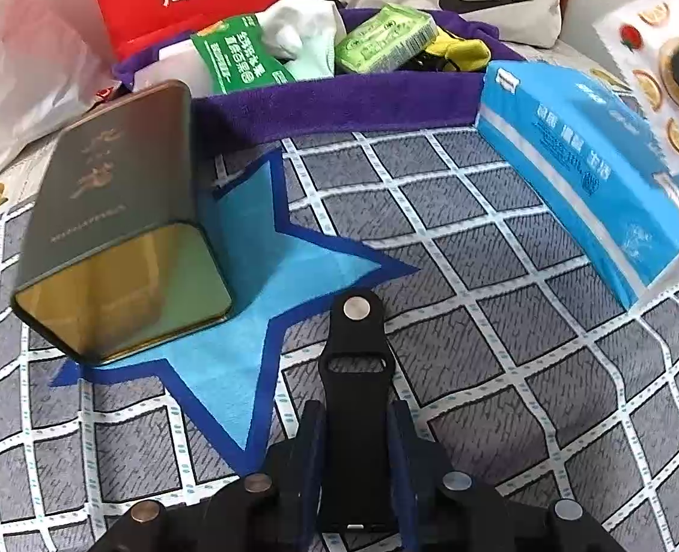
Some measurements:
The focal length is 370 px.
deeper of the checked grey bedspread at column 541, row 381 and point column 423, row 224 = point column 423, row 224
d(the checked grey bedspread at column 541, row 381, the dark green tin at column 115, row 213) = 16.5 centimetres
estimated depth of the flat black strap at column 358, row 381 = 12.8 centimetres
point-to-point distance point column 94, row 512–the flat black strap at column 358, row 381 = 11.5 centimetres
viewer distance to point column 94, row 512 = 9.3 centimetres
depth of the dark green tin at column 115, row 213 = 10.3 centimetres
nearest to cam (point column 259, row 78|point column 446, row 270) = point column 446, row 270
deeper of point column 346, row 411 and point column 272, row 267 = point column 272, row 267
